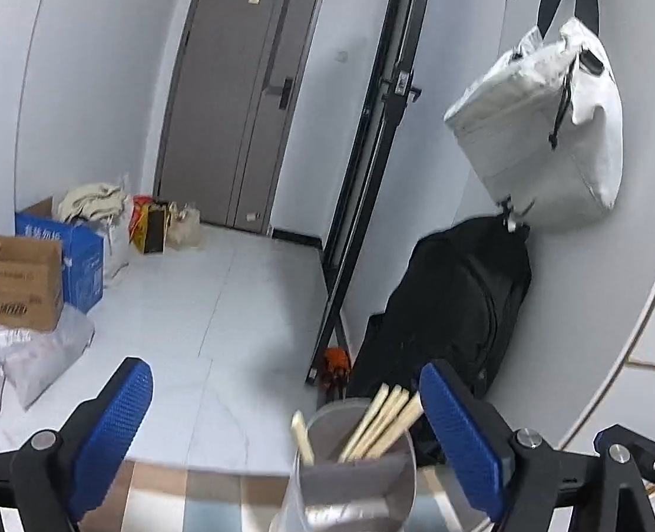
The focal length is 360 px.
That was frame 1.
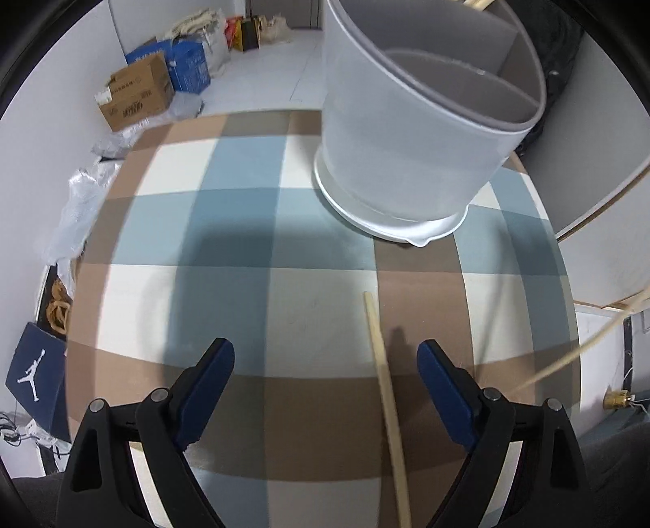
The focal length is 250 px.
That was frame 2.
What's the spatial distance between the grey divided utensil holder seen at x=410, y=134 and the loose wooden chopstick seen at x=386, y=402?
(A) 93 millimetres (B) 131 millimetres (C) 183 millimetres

B

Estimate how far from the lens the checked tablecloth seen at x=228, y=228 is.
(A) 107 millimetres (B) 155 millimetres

B

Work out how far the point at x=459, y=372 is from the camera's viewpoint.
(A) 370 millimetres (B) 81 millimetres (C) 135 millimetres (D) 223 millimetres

B

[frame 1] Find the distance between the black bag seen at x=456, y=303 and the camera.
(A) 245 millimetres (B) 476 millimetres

B

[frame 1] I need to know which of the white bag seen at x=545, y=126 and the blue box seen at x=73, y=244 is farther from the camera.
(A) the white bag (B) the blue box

B

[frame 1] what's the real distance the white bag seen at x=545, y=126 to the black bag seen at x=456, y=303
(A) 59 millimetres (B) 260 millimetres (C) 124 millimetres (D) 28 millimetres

B

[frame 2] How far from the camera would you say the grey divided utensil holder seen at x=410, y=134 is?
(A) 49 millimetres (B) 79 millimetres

B

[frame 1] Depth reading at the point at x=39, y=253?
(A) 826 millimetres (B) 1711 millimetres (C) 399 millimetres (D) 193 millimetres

A

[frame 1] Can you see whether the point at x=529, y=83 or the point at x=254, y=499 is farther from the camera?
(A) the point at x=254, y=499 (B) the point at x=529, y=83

A

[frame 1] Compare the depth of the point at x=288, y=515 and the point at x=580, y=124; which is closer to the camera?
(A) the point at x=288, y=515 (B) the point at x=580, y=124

A

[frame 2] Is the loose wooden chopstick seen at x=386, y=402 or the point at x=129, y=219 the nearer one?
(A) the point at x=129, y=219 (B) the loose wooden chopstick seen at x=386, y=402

B

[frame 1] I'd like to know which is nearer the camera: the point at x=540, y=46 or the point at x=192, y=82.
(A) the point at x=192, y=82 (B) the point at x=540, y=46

B

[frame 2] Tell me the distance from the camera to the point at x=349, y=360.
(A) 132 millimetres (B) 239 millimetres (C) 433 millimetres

A

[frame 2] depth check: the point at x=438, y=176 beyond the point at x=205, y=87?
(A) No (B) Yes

A

